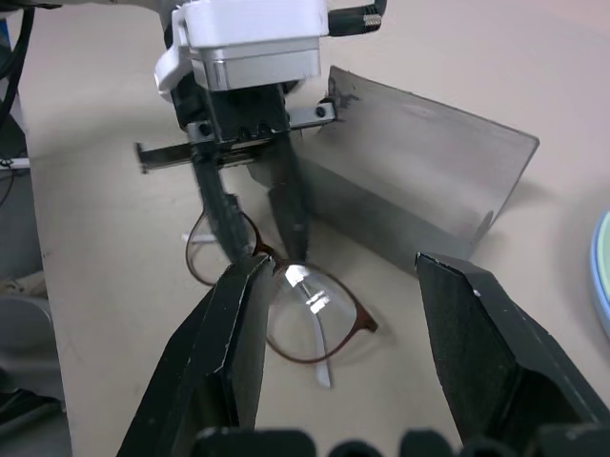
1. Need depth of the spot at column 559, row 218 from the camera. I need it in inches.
8.8 in
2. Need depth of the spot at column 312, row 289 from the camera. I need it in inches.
7.9 in
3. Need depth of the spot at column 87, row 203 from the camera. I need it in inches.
9.7 in
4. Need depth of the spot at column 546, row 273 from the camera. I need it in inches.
7.9 in
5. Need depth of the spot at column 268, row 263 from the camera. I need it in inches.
3.8 in
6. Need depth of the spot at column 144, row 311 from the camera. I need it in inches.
7.7 in
